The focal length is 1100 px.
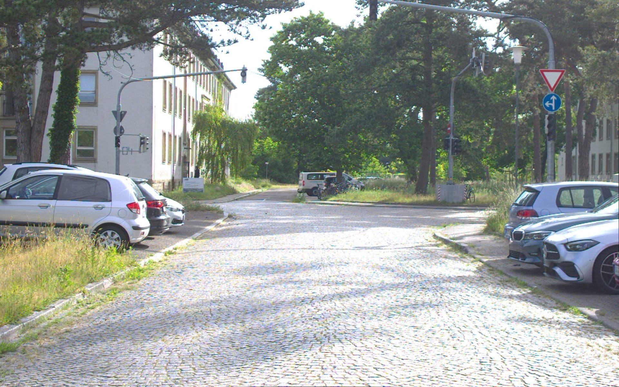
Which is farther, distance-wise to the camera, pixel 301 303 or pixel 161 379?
pixel 301 303

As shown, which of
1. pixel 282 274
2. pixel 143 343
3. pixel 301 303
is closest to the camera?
pixel 143 343

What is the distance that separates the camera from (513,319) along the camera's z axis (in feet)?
40.8

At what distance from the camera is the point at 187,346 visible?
10043 mm

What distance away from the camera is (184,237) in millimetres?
27515

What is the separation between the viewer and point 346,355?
9406 mm

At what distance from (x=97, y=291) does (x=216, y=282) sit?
2258 millimetres

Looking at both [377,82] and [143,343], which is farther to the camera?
[377,82]

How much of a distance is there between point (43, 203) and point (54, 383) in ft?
38.1

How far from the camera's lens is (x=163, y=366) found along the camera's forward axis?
8952 millimetres

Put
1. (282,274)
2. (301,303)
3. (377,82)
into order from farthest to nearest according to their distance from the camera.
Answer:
1. (377,82)
2. (282,274)
3. (301,303)

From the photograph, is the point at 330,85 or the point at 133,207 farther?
the point at 330,85

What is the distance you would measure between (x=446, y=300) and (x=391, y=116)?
47393 millimetres

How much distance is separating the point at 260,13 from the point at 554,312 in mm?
28667

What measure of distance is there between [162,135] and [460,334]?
58795 mm

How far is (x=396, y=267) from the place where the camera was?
1897 cm

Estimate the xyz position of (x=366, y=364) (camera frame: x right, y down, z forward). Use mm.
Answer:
(483, 1424, 9070)

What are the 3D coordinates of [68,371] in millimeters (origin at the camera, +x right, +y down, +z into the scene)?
(-1910, 1440, 8831)

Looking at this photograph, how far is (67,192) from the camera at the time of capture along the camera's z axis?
1955 centimetres

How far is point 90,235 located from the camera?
17.0 meters

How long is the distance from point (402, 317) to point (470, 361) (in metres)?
2.63

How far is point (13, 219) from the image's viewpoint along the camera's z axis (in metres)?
19.5

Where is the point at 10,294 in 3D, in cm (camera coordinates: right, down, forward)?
(-337, 118, 1255)
